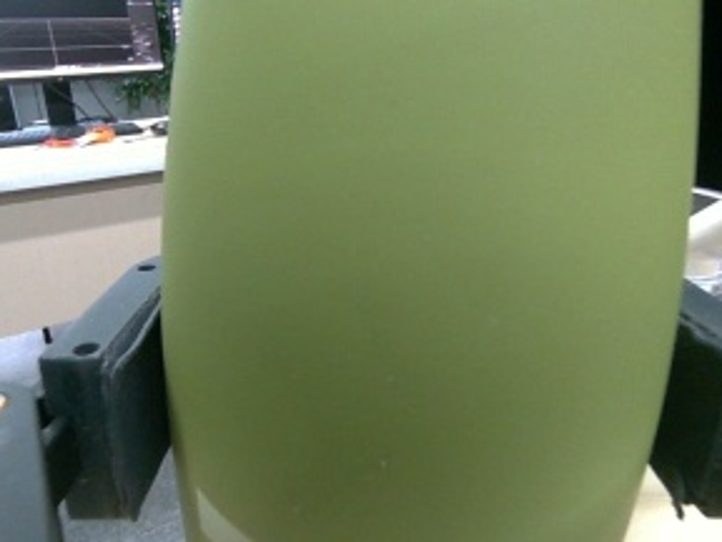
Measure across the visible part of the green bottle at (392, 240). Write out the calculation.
True size ≈ 5.8 cm
Edge pixels: (164, 240), (683, 240)
Size in pixels = 683 − 164 = 519 px
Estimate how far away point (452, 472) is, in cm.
5.7
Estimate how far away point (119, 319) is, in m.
0.08
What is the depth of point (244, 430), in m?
0.06
